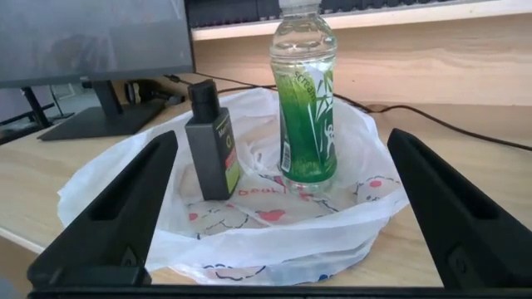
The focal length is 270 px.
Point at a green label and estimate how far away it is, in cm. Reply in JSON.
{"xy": [305, 91], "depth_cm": 27.3}
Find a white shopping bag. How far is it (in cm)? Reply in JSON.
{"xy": [99, 179], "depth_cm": 27.3}
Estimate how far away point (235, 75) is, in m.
0.676
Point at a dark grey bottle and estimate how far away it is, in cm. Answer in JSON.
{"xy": [211, 142], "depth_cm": 30.2}
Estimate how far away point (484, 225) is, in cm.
7.2
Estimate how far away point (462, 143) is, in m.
0.395
